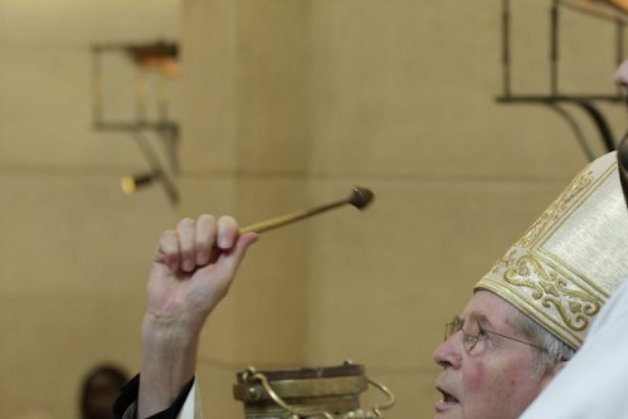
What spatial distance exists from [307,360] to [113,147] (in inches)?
167

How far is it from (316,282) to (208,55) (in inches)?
31.1

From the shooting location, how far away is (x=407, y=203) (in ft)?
22.5

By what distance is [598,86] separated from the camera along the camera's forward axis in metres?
6.90

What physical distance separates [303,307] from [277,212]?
317 mm

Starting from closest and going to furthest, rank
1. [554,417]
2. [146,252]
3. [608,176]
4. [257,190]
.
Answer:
[554,417] < [608,176] < [257,190] < [146,252]

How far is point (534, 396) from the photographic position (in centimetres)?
322

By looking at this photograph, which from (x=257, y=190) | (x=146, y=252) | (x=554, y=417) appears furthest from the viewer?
(x=146, y=252)

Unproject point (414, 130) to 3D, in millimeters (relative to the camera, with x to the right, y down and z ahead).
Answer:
(306, -241, 6871)

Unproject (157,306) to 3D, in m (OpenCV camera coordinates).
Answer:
(-0.23, 0.14, 3.27)

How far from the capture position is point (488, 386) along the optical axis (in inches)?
127

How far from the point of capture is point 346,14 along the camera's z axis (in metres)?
6.90

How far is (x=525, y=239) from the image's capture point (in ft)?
10.8

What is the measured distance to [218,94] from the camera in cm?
694

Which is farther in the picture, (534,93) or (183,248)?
(534,93)

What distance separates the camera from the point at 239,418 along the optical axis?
679cm

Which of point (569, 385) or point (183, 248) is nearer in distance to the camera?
point (569, 385)

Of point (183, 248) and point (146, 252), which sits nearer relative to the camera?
point (183, 248)

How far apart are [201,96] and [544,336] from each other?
395 cm

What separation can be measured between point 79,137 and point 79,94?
0.69ft

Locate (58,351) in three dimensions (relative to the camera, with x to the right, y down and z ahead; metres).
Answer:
(-1.27, 0.71, 11.24)

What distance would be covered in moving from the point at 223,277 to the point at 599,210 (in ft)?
1.81

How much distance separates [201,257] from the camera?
3288 millimetres
